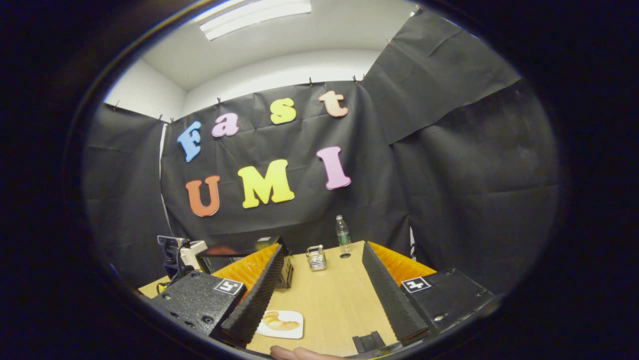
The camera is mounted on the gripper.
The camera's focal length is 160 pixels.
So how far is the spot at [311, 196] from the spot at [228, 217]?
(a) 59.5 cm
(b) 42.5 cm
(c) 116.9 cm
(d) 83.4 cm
(a) 59.5 cm

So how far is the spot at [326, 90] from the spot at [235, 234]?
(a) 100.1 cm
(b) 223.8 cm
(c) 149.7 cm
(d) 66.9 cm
(c) 149.7 cm

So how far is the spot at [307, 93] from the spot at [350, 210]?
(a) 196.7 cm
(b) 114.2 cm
(b) 114.2 cm

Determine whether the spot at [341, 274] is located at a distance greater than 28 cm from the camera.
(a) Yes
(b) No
(a) Yes

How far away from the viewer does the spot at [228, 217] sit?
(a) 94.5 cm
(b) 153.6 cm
(a) 94.5 cm

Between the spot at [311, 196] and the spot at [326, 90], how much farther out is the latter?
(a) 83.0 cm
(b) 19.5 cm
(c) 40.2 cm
(b) 19.5 cm

